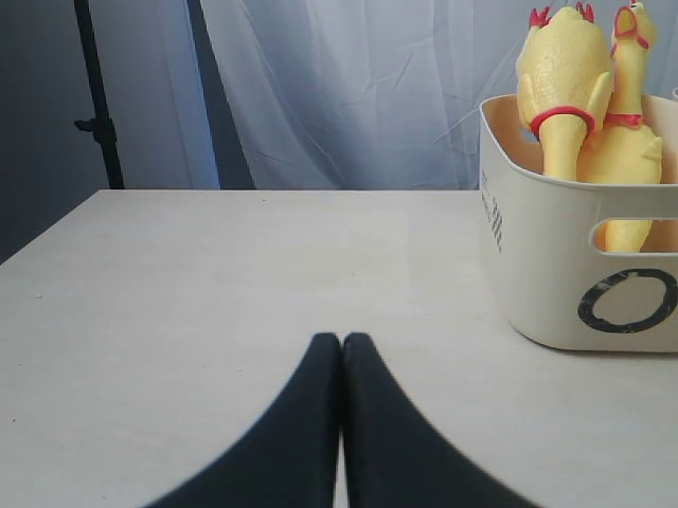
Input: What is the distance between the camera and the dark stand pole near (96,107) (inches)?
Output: 31.2 in
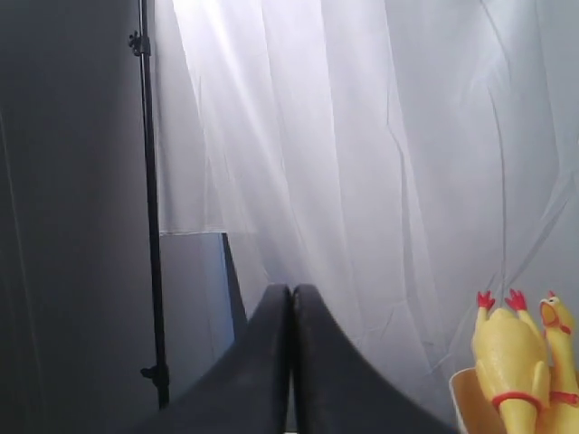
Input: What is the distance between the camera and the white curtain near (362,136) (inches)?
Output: 32.2 in
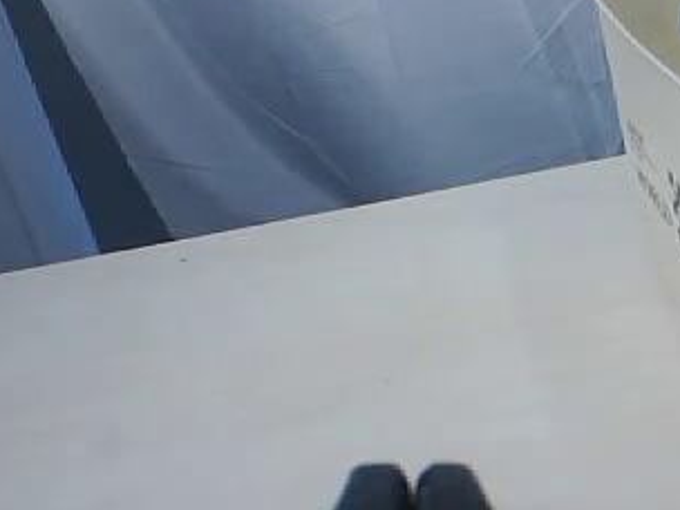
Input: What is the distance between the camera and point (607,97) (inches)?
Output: 32.7 in
